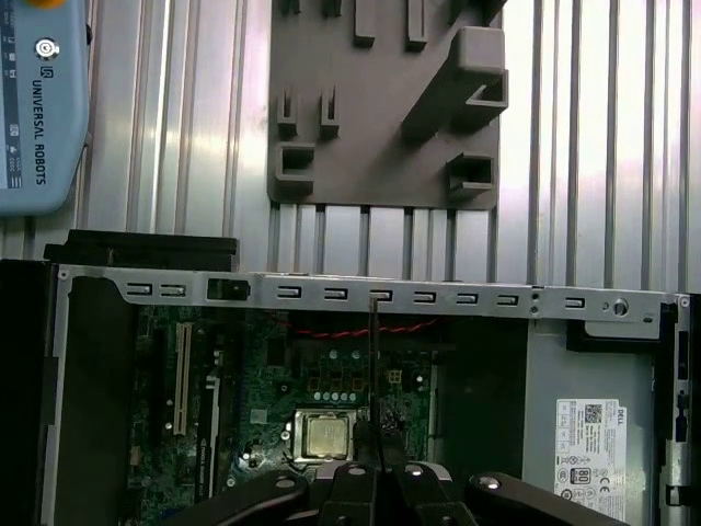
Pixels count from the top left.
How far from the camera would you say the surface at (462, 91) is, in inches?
About 11.2 inches.
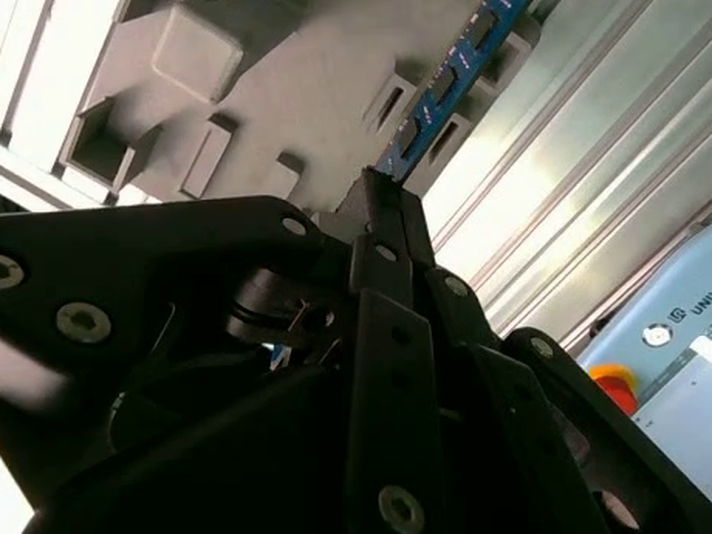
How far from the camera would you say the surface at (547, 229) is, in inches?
About 15.5 inches.
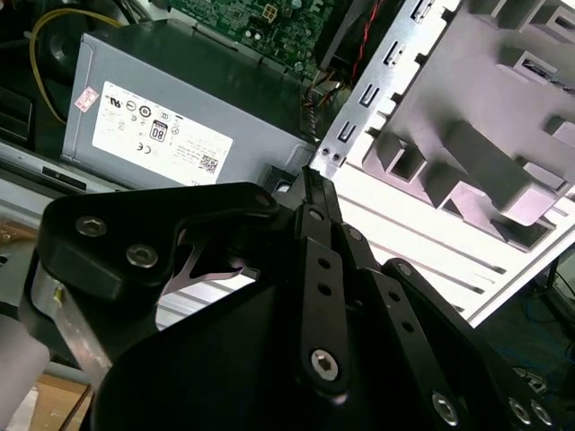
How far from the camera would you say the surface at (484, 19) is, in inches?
About 11.9 inches.
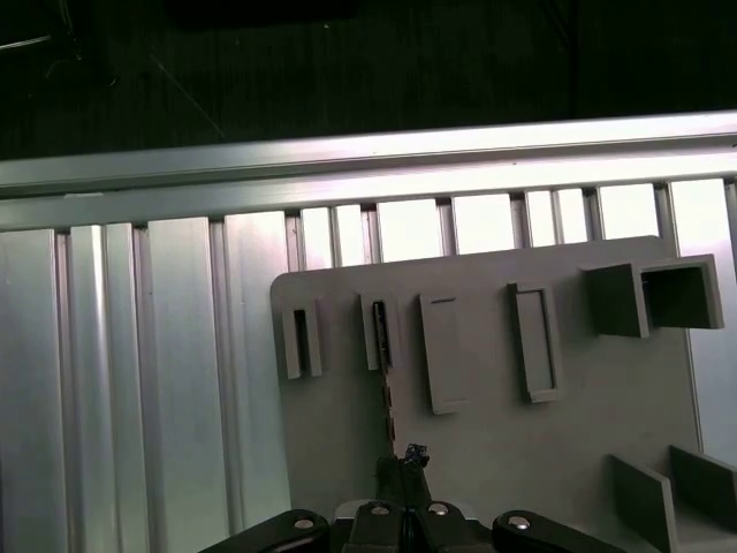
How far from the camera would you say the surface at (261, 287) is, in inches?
About 9.1 inches.
